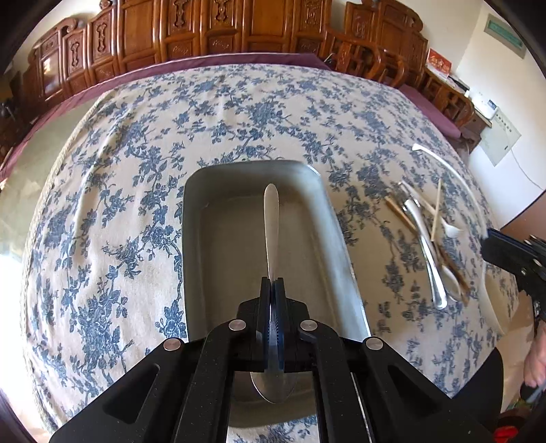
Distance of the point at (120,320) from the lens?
15.2 centimetres
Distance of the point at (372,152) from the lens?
30.5 centimetres
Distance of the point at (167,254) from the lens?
19.1 centimetres
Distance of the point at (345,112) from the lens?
35.7 centimetres
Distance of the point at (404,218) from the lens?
24.5 centimetres
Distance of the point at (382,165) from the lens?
29.4 centimetres
